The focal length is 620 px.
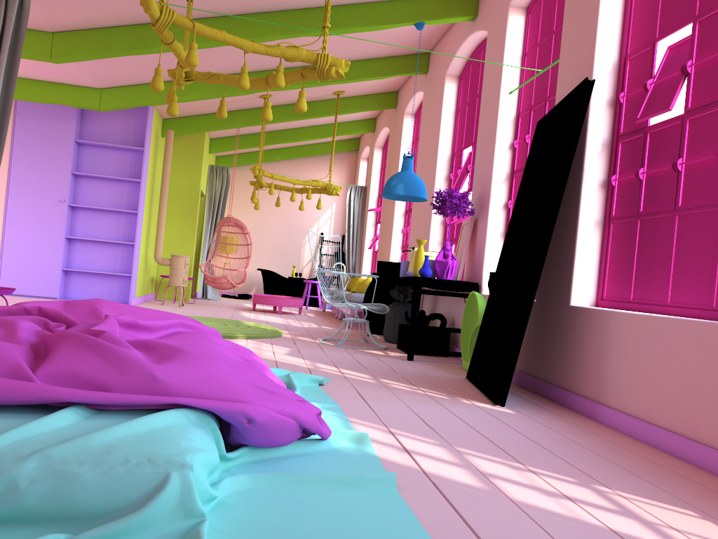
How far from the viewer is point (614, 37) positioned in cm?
444

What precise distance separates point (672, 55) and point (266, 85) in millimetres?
3163

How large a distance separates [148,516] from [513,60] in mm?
5731

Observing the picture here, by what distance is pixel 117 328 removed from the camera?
250 cm

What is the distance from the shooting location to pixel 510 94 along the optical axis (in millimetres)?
6187

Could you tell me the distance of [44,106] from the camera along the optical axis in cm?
895

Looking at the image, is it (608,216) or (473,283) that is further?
(473,283)

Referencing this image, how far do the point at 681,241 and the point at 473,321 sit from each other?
247 cm

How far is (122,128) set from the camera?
937 cm

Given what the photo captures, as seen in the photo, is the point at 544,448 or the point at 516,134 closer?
the point at 544,448

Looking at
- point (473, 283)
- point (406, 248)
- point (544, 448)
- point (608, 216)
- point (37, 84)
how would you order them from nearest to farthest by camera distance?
point (544, 448) < point (608, 216) < point (473, 283) < point (37, 84) < point (406, 248)

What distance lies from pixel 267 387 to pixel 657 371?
7.12 feet

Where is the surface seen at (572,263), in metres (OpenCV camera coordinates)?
(1.52, -0.09, 4.43)

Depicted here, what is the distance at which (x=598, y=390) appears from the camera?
3956mm

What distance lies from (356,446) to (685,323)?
1.84 m

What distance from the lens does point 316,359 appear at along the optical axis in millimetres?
5451

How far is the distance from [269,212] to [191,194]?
3.58 m

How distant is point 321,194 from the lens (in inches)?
595

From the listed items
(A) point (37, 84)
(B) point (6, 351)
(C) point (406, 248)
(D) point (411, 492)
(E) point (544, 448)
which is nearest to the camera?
(B) point (6, 351)

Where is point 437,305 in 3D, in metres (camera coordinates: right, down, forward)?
(0.95, 0.35, 7.52)

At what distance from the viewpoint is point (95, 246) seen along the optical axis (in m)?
9.33

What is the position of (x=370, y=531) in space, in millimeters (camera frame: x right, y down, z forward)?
(34, 760, 1854)

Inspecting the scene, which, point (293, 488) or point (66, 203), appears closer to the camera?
point (293, 488)
